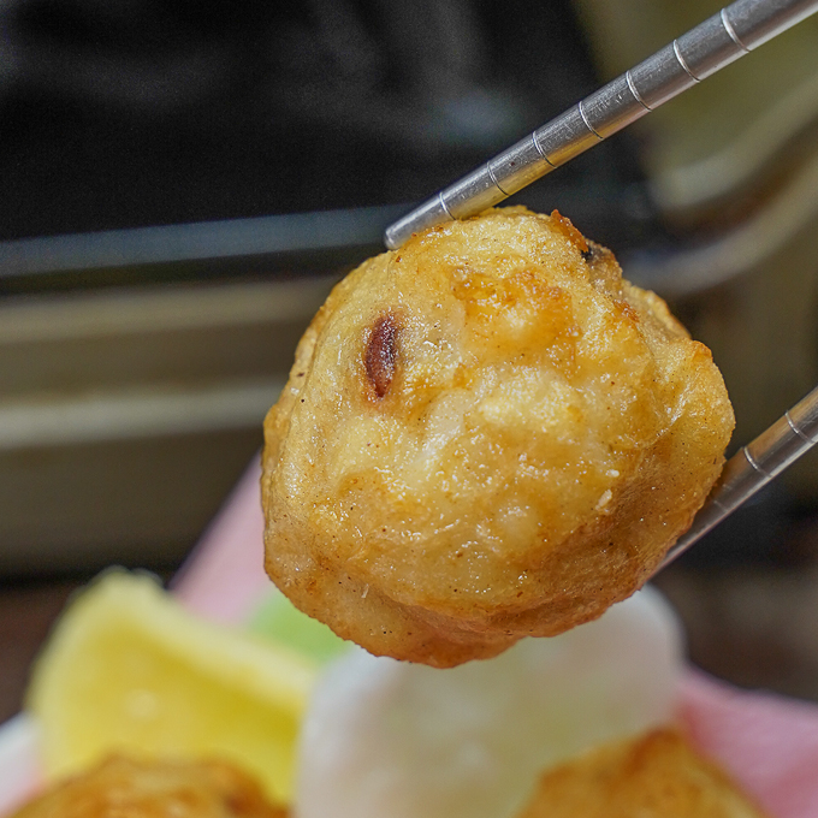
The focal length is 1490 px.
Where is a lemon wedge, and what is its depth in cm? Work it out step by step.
Pixel: (164, 686)
Opposite edges: (39, 659), (301, 715)
Apparent size = √((301 − 39)² + (715 − 659)²) = 268 px
True size ≈ 3.8 cm
Depth = focal length × true size / apparent size = 1490 × 3.8 / 268 = 21.1 cm
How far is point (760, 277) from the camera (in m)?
0.263
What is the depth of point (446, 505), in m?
0.135
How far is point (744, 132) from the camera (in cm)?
25.4
